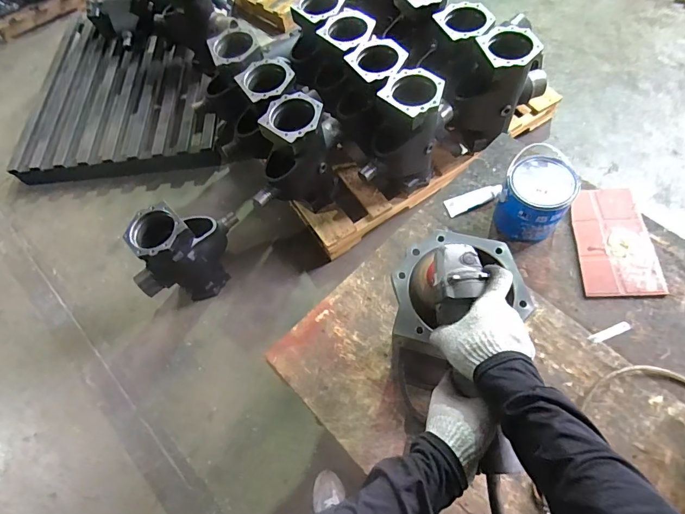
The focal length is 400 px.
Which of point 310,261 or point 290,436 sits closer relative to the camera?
point 290,436

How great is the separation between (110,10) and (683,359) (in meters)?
2.50

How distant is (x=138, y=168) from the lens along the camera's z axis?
183.6 cm

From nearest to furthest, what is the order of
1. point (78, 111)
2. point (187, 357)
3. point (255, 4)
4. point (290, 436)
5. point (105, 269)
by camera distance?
point (290, 436)
point (187, 357)
point (105, 269)
point (78, 111)
point (255, 4)

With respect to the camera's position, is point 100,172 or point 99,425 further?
point 100,172

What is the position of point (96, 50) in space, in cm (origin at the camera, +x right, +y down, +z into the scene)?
(-124.3, -104.5, 202.6)

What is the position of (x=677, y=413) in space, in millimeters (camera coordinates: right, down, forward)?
(708, 331, 846)

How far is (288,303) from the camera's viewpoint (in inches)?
61.44

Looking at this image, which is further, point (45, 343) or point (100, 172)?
point (100, 172)

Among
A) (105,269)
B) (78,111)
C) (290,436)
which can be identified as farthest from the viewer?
(78,111)

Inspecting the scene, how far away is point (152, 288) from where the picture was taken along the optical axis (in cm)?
143.6

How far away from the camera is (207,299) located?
1643mm

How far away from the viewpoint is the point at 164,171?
1.85 m

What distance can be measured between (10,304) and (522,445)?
84.13 inches

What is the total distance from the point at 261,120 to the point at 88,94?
127.4cm

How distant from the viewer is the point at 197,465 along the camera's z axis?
53.98 inches

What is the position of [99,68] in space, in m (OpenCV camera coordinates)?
(-1.221, -0.943, 2.008)

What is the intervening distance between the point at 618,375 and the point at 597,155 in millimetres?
1261

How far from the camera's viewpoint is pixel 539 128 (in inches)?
74.29

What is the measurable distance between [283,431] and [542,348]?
35.46 inches

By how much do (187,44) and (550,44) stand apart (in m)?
1.84

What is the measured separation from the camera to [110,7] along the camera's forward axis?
187.6cm

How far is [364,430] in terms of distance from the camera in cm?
88.4
